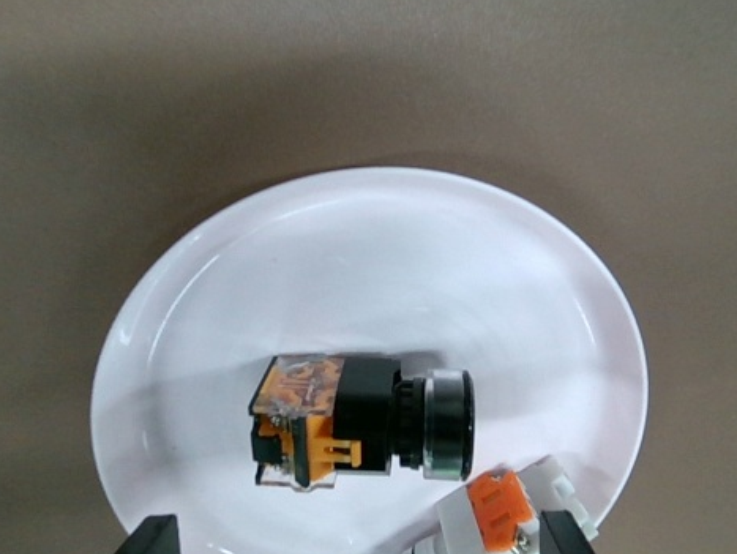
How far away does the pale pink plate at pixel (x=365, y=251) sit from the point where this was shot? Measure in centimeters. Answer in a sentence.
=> The camera sees the pale pink plate at pixel (x=365, y=251) at a depth of 19.8 centimeters.
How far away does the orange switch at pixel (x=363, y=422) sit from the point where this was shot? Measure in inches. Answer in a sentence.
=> The camera sees the orange switch at pixel (x=363, y=422) at a depth of 7.1 inches.
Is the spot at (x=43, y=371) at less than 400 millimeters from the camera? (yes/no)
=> yes
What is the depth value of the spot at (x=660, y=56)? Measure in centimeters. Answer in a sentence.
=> In this image, the depth of the spot at (x=660, y=56) is roughly 18.6 centimeters.
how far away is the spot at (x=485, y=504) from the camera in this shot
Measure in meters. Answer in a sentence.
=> In camera coordinates, the spot at (x=485, y=504) has a depth of 0.221 meters.
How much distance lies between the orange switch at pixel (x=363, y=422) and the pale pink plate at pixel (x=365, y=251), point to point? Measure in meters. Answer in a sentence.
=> The segment joining the orange switch at pixel (x=363, y=422) and the pale pink plate at pixel (x=365, y=251) has a length of 0.054 meters.
